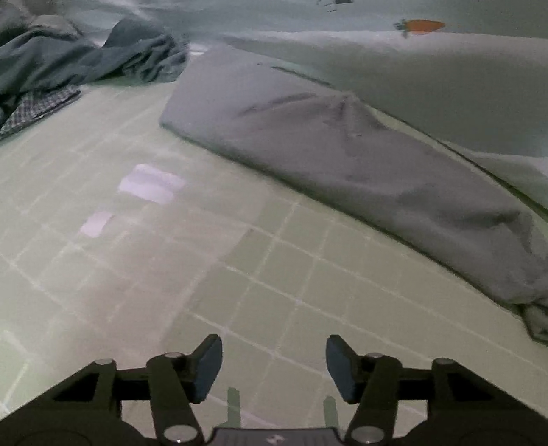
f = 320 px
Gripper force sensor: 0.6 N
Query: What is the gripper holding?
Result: Nothing, it's empty
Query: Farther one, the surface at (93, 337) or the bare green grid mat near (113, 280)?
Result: The bare green grid mat near (113, 280)
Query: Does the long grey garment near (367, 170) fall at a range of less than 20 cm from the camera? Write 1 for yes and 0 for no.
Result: 0
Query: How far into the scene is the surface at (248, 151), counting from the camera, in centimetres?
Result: 33.6 cm
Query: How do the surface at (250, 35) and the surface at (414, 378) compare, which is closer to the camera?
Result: The surface at (414, 378)
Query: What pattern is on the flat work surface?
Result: A grid of pale lines
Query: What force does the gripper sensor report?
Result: 0.6 N
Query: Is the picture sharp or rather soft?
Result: Rather soft and slightly blurry
